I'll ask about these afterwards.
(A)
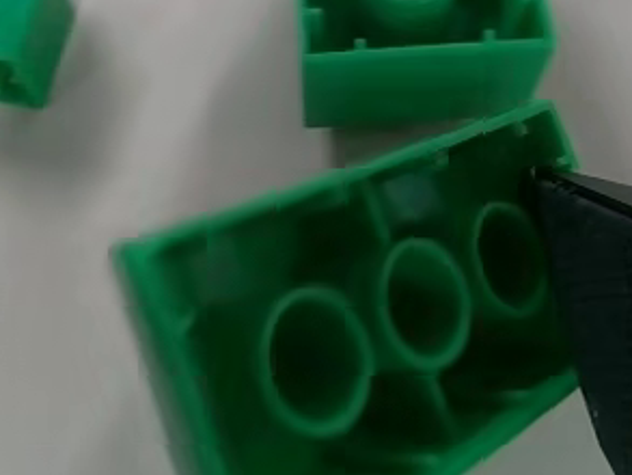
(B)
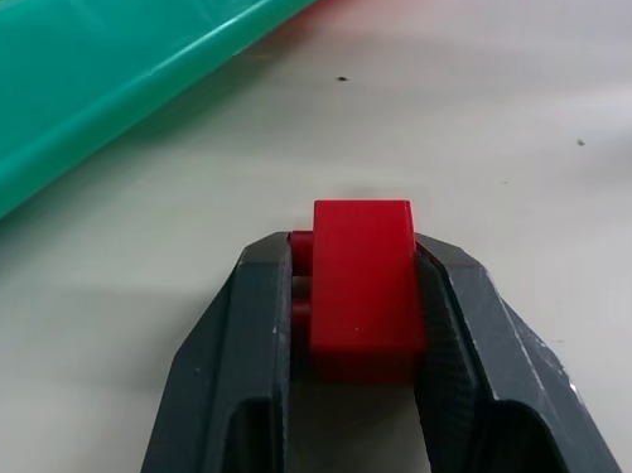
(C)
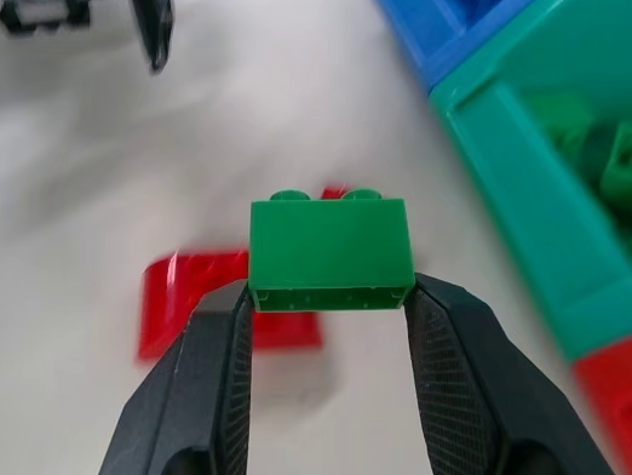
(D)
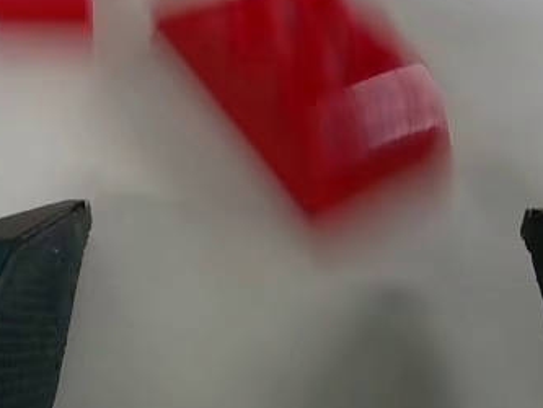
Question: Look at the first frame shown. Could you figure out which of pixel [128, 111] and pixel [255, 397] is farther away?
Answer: pixel [128, 111]

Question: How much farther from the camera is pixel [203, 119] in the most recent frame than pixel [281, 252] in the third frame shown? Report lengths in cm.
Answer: 3.1

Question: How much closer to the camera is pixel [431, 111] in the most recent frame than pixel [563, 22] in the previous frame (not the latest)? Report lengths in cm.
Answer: 6.0

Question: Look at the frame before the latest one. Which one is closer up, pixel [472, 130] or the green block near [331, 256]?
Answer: green block near [331, 256]

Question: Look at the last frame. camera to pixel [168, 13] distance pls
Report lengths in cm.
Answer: 13.5

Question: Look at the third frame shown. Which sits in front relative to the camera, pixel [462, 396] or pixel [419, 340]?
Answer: pixel [462, 396]

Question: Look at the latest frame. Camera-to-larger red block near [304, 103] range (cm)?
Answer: 11.9

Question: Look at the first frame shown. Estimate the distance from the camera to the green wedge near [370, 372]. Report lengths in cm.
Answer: 9.2

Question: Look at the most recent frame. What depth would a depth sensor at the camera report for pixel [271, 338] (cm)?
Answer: 10.2

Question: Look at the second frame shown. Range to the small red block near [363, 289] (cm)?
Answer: 8.2

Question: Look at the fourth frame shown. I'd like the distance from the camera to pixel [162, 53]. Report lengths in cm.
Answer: 13.4

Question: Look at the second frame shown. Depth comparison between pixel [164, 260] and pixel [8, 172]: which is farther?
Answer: pixel [164, 260]

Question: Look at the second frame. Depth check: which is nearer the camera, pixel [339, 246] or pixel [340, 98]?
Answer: pixel [339, 246]

